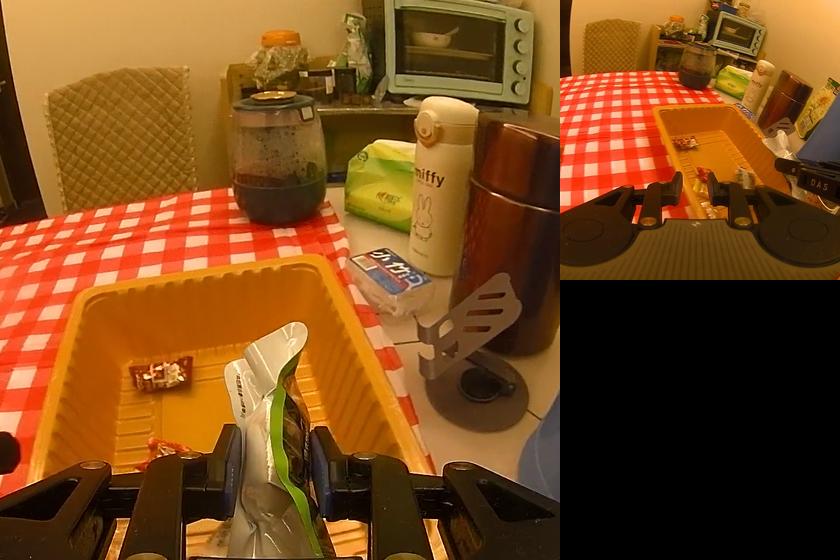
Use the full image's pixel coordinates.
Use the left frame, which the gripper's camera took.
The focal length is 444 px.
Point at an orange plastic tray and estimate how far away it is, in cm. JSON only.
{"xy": [206, 277], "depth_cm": 35.7}
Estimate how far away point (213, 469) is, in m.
0.10
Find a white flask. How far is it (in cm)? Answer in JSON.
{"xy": [440, 182], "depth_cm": 39.2}
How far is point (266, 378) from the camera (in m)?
0.14
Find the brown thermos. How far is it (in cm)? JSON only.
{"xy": [531, 229], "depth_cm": 28.6}
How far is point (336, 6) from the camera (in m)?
1.09
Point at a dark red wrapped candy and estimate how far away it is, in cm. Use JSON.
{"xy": [161, 376], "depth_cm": 34.0}
